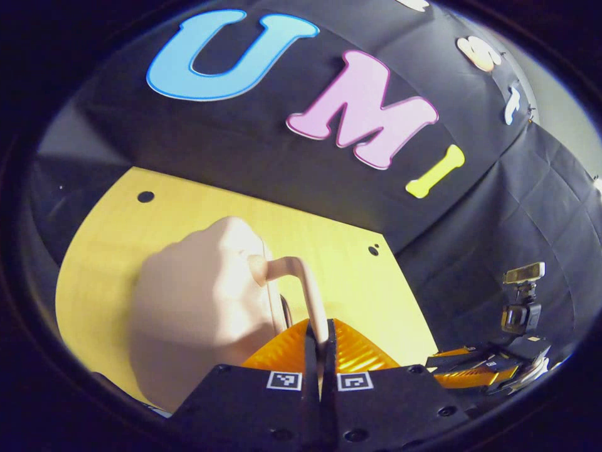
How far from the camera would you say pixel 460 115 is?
426 mm

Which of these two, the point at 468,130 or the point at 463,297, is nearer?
the point at 468,130

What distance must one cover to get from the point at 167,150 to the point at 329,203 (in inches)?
22.79

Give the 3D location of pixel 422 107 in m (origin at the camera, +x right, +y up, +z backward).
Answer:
(0.345, 0.405, -0.414)

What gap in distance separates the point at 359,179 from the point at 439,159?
31.6 centimetres

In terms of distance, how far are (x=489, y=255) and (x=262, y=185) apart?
0.974 metres

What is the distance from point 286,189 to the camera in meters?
0.631

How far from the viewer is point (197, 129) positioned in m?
0.417

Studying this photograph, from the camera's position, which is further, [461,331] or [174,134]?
[461,331]

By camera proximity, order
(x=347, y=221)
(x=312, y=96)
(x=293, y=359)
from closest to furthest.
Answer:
1. (x=293, y=359)
2. (x=312, y=96)
3. (x=347, y=221)

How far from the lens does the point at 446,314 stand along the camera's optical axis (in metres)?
0.775

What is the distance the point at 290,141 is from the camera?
496 mm

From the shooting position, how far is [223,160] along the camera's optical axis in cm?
52.1

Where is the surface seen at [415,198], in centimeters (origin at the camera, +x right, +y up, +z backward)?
(45.6, 12.8, -70.5)

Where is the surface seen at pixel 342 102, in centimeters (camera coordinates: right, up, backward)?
(9.4, 35.2, -40.6)

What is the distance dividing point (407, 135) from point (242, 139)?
0.477 meters

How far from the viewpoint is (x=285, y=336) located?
0.102m

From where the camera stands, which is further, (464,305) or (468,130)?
(464,305)

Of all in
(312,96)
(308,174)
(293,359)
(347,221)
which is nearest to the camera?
(293,359)

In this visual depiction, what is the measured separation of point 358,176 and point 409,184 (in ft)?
0.668

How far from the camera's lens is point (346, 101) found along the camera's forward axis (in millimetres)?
403

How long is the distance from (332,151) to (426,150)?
32.8cm

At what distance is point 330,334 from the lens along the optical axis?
10.3cm
